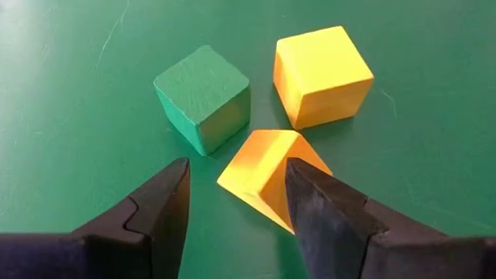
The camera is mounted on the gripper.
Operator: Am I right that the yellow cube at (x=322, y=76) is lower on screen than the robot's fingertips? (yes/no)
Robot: No.
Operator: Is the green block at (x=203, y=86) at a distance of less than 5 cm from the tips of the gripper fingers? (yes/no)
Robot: Yes.
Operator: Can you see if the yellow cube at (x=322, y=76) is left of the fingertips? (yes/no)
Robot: No.
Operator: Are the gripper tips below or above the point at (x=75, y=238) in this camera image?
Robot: Above.
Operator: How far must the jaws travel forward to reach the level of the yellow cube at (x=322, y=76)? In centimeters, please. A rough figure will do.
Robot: 2 cm.
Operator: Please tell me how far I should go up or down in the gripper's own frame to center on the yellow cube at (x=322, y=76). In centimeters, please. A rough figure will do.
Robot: Up 3 cm.
